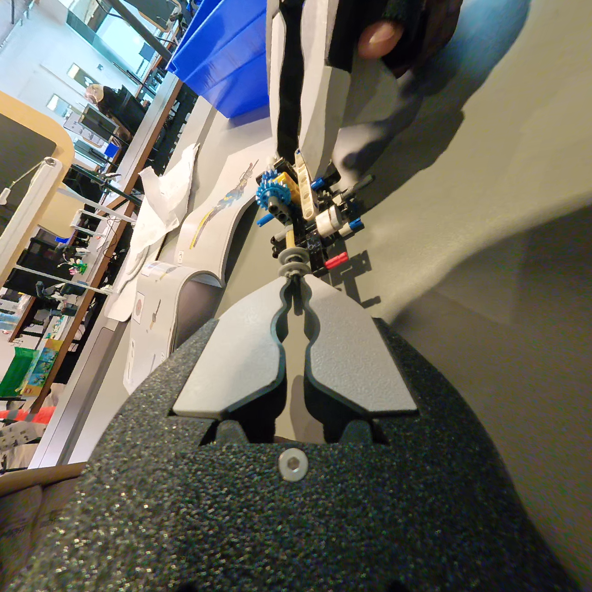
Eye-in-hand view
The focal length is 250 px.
depth of the spot at pixel x=541, y=530
(in centimetres) Return JSON. Answer: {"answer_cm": 8.1}
Distance from camera: which is greater, the assembly at x=307, y=221 or the spot at pixel x=263, y=398? Return JSON. Answer: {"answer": "assembly at x=307, y=221"}
How far off is the spot at pixel x=261, y=219 from whoever took this picture? (in centimetres) Return JSON. Answer: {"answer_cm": 17.6}
Q: distance between the assembly at x=307, y=221 and the spot at pixel x=263, y=398? (in centimetres) Return JSON. Answer: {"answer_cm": 11.2}
Need depth of the spot at pixel x=478, y=338 from the camera. (in centimetres) Return JSON. Answer: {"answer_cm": 11.0}
Which is the more faraway one, the spot at pixel x=60, y=61 or the spot at pixel x=59, y=343? Return JSON. Answer: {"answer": "spot at pixel x=60, y=61"}
Tell me how far into the scene the spot at pixel x=27, y=19 sits, measured from the camera. (in centimetres) Return JSON. Answer: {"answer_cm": 448.5}
